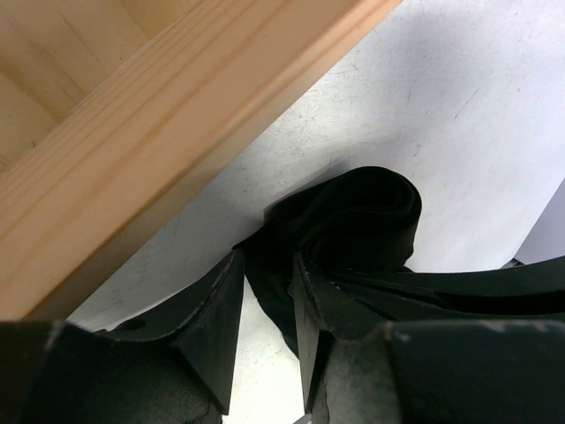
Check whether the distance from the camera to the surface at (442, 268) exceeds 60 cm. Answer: Nope.
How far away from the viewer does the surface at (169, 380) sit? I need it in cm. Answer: 5.5
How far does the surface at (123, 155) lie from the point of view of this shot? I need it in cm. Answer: 6.5
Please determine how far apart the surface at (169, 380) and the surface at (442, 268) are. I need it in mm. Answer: 351
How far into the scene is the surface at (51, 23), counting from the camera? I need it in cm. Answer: 7.3
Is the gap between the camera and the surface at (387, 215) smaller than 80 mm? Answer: Nope.
